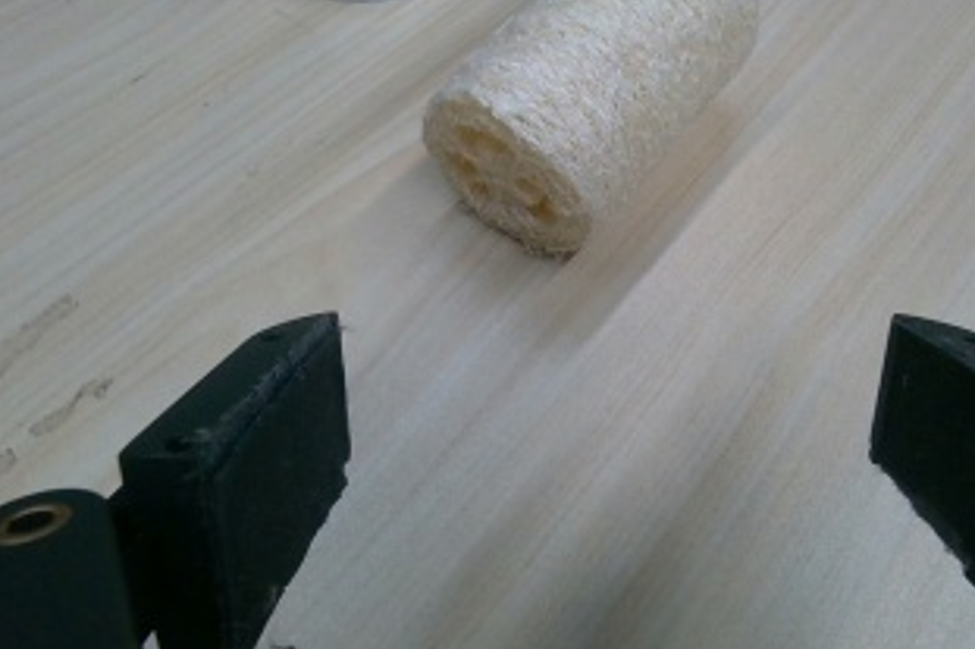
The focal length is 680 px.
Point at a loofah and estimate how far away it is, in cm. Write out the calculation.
Location: (590, 86)
Edge pixels: (522, 10), (679, 135)
Size in the image = √((679 − 522)² + (135 − 10)²) = 201 px
Physical size ≈ 4.5 cm
Depth = focal length × physical size ÷ size in the image = 680 × 4.5 ÷ 201 = 15.2 cm
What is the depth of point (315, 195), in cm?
18.2
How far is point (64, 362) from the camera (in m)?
0.16
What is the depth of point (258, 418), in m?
0.07
